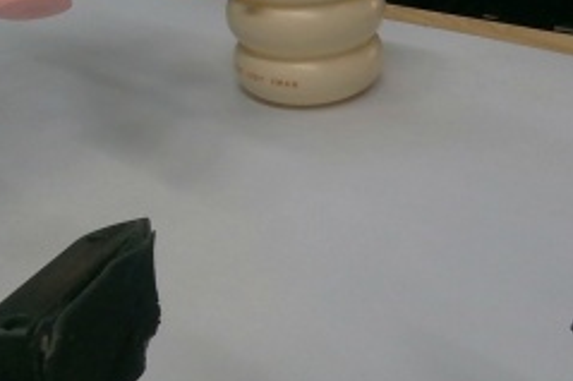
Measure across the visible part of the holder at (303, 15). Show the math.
Physical size: about 9.5 cm
Opposite edges: (228, 20), (382, 20)
Size in pixels = 382 - 228 = 154 px
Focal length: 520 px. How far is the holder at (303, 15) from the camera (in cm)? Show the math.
Depth = focal length * physical size / size in pixels = 520 * 9.5 / 154 = 32.1 cm
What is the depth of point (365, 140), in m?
0.305
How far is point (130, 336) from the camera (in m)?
0.082
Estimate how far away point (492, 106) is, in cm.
32.8
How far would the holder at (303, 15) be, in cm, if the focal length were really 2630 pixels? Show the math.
Depth = focal length * physical size / size in pixels = 2630 * 9.5 / 154 = 162.2 cm
